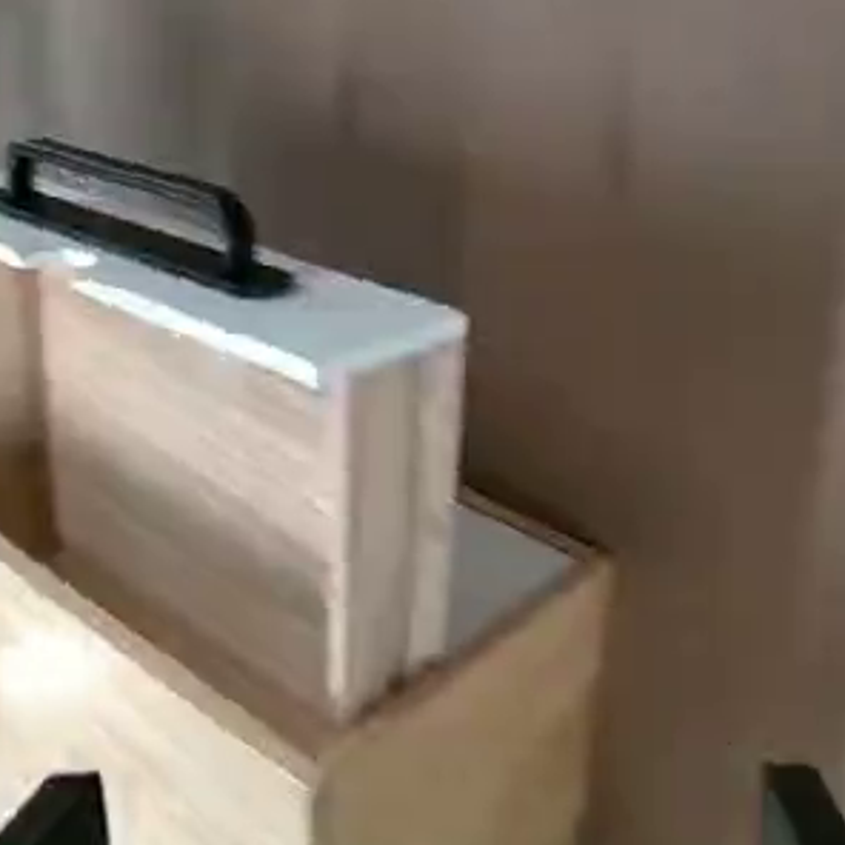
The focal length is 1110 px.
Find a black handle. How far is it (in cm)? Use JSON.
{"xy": [235, 272], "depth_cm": 43.5}
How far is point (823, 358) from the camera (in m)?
0.455
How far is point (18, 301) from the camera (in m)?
0.600
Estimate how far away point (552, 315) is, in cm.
53.8
